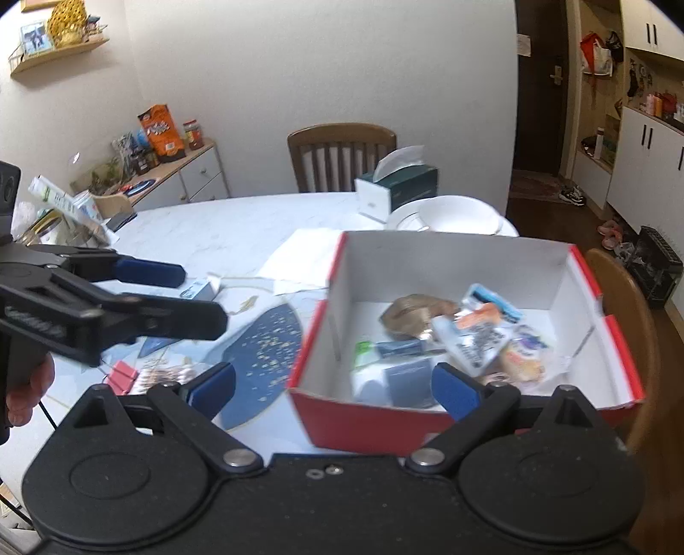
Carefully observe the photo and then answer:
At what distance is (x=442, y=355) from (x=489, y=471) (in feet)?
0.776

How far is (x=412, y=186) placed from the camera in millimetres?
536

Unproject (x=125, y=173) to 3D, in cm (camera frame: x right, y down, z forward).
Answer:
(-84.4, -47.6, 101.0)

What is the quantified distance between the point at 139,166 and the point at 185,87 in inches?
16.06

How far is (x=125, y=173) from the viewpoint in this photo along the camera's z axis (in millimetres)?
1011

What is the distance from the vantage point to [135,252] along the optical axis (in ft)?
2.030

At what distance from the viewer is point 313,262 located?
48.9 cm

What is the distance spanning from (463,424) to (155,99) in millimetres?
1638

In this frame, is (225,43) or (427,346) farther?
(225,43)

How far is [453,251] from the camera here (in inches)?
13.28

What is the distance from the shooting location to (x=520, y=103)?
203.8 centimetres

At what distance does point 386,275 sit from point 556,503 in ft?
1.146

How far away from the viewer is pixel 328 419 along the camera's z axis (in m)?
0.220

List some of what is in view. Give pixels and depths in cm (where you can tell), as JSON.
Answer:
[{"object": "table", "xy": [240, 222], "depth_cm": 63.3}, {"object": "blue placemat", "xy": [261, 354], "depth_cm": 36.9}, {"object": "chair", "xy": [624, 325]}]

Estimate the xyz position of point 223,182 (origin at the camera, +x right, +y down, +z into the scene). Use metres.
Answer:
(-0.521, -0.508, 1.352)

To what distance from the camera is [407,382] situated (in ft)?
0.897

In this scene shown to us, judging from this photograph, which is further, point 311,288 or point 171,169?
point 171,169

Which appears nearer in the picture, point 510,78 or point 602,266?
point 602,266
